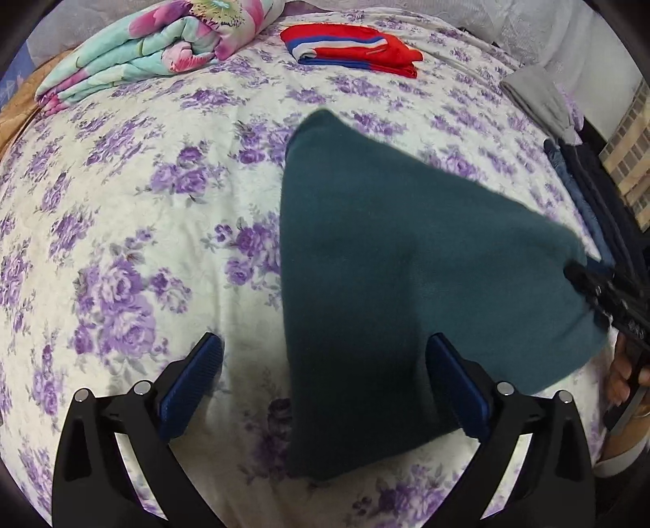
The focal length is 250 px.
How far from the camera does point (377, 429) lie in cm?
8.9

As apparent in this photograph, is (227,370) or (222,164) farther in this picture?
(222,164)

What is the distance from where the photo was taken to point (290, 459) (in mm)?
86

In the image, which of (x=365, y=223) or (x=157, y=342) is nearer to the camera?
(x=157, y=342)

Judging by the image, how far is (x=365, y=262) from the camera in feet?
0.386

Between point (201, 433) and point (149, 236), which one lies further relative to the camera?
point (149, 236)

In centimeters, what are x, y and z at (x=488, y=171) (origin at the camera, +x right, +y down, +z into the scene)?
(17.6, -10.1, 20.7)

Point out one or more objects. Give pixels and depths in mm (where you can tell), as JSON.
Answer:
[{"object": "grey folded cloth", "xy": [536, 97]}, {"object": "rolled floral quilt", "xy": [154, 53]}, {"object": "purple-flowered bedspread", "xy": [134, 227], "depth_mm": 110}]

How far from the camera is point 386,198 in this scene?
0.437ft

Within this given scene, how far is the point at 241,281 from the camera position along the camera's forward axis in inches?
4.90

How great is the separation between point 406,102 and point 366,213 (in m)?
0.232

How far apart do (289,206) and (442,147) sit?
181 mm

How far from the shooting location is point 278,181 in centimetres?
15.9

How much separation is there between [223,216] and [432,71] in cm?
52.3

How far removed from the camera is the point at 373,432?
88 millimetres

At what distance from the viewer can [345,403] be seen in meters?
0.093

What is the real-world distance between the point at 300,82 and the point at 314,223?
0.223 m

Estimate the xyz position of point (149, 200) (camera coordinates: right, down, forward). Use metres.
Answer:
(-0.104, -0.040, 0.120)
